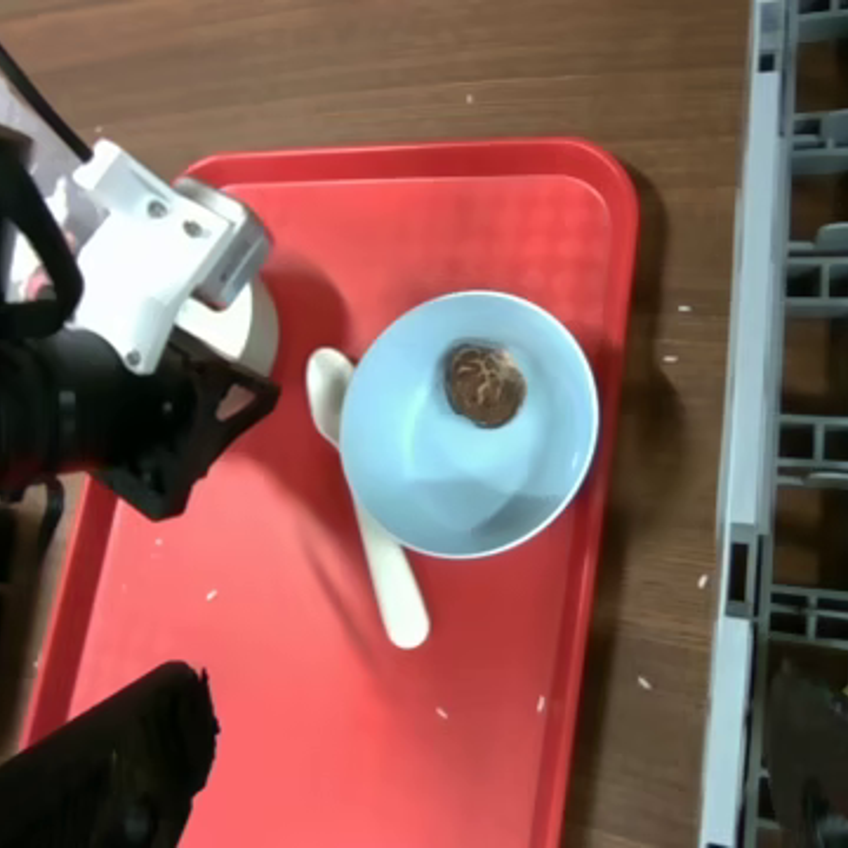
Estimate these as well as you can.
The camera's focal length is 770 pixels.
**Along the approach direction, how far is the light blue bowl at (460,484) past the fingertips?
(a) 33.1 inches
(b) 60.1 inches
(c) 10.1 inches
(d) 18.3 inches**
c

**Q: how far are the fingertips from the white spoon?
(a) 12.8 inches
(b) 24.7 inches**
a

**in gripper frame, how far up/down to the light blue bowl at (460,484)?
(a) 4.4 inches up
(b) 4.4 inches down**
b

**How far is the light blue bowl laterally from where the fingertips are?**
0.5 inches left

